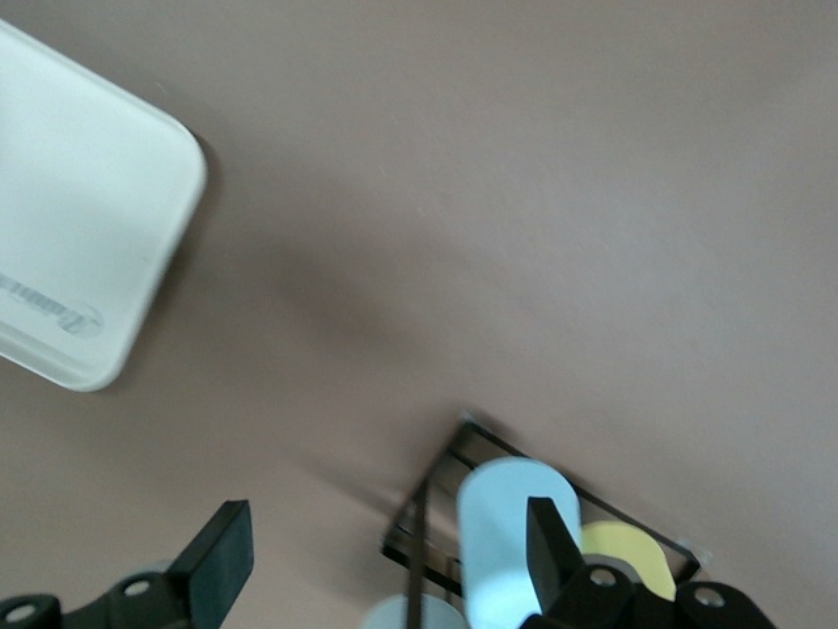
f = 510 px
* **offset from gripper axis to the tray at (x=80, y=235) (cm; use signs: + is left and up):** 24, 11
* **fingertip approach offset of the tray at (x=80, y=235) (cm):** 22
